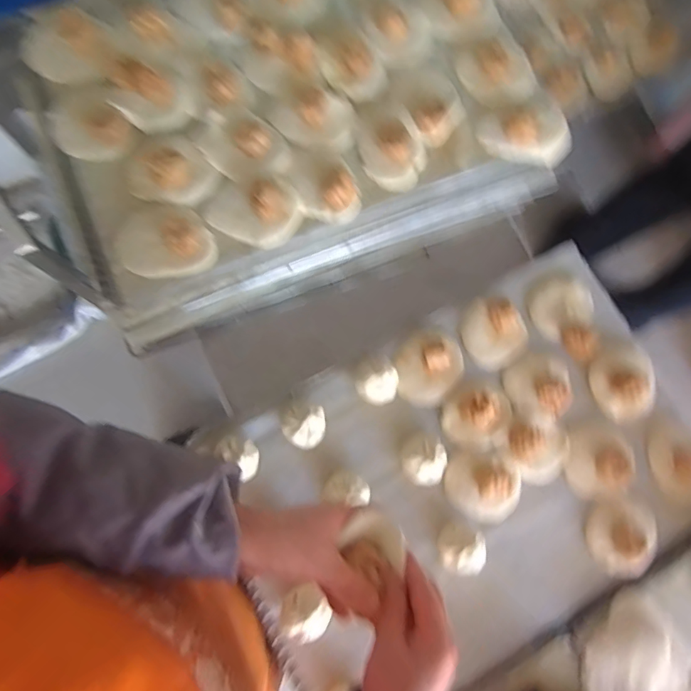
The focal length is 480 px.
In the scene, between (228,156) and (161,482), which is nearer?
(161,482)

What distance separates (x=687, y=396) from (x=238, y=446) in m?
1.563

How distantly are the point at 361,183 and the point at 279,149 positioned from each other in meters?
0.108

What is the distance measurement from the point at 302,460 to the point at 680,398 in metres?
1.471

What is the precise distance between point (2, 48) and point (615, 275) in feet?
4.736

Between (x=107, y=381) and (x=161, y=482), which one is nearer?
(x=161, y=482)

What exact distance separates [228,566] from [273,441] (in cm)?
26.6

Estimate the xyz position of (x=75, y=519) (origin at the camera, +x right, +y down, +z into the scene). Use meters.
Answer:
(-0.186, 0.120, 0.327)

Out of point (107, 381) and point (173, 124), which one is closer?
point (173, 124)

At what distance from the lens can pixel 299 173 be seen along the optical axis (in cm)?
58.7

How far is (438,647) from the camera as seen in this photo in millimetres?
348

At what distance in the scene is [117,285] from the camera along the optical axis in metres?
0.556

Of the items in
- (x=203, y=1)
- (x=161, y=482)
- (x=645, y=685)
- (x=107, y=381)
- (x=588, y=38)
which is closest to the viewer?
(x=161, y=482)

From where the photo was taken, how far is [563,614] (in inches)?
22.96

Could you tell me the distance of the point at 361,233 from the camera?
61.3cm

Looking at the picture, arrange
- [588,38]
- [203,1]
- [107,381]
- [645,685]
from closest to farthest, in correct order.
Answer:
[645,685], [203,1], [588,38], [107,381]

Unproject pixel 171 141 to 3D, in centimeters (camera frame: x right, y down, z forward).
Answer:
(-20.9, -24.4, 57.3)

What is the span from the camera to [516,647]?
57.4 centimetres

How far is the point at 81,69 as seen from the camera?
25.05 inches

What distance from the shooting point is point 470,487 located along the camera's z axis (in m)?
0.601

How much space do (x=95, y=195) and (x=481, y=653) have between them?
726 millimetres

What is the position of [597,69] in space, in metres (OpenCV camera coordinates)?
(0.497, -0.545, 0.949)

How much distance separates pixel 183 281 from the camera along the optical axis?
56.0 centimetres
